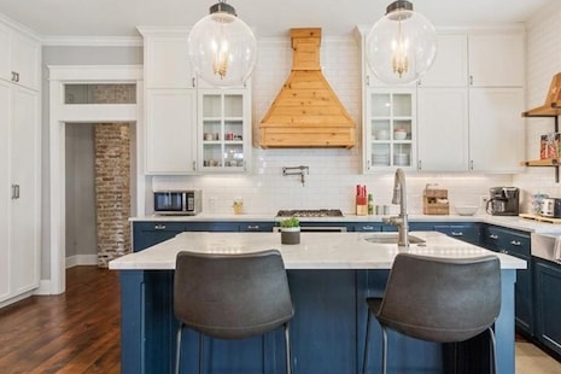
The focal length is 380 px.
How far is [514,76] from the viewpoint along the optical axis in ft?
12.9

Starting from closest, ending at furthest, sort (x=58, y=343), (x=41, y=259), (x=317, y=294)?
(x=317, y=294) < (x=58, y=343) < (x=41, y=259)

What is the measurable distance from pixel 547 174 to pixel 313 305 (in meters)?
3.05

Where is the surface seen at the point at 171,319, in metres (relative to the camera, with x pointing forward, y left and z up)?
(1.98, 0.53, -0.66)

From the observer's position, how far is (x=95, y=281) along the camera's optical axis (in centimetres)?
527

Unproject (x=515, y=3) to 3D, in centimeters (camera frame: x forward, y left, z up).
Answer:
(343, -225, 176)

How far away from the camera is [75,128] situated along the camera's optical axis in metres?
6.36

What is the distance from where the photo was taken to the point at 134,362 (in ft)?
5.66

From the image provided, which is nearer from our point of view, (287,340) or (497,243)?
(287,340)

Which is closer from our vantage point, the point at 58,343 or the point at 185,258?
the point at 185,258

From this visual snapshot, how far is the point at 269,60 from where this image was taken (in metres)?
4.51

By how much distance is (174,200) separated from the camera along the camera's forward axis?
4215mm

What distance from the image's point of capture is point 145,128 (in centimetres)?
436

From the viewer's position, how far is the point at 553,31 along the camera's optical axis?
344cm

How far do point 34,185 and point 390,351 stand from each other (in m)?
4.37

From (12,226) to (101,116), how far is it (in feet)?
4.80

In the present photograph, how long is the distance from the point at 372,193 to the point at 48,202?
374 centimetres

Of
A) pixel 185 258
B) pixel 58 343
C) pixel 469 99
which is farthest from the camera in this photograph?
pixel 469 99

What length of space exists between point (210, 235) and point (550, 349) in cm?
257

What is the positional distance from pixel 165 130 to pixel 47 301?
88.6 inches

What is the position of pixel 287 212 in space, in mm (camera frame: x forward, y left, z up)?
(4180, -91, -281)

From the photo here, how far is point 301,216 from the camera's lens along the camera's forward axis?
3964 millimetres
